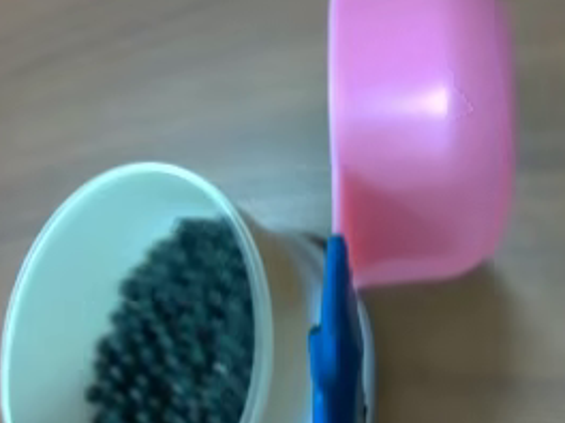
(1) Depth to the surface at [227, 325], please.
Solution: 33.5 centimetres
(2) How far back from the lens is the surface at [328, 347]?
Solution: 9.2 centimetres
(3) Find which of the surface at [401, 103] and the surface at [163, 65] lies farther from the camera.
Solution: The surface at [163, 65]
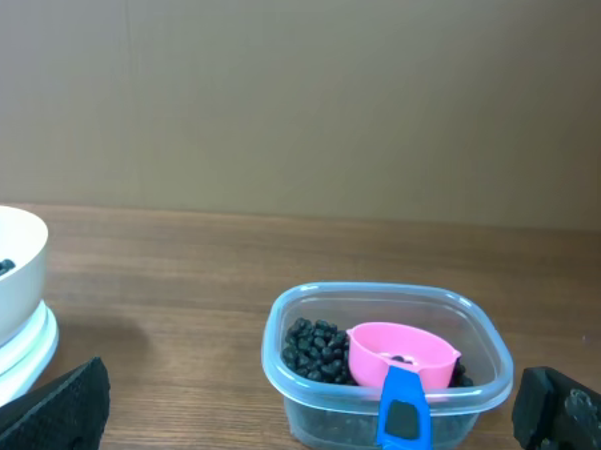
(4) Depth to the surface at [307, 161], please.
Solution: 60.5 centimetres
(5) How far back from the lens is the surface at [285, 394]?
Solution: 24.9 centimetres
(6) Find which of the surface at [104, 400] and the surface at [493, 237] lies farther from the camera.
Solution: The surface at [493, 237]
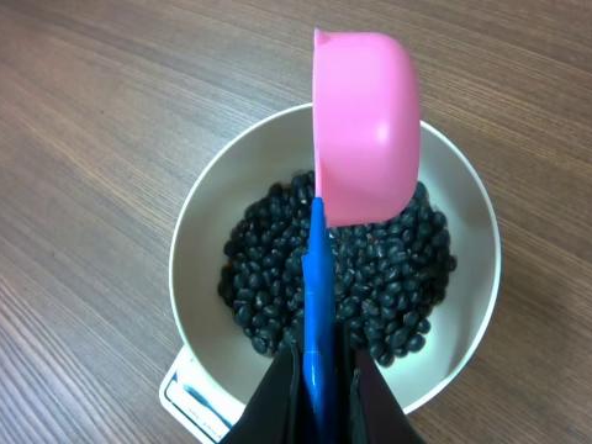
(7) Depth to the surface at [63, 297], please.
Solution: 36.6 centimetres
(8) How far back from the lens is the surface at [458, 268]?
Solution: 21.9 centimetres
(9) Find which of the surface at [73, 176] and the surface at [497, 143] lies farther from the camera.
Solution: The surface at [73, 176]
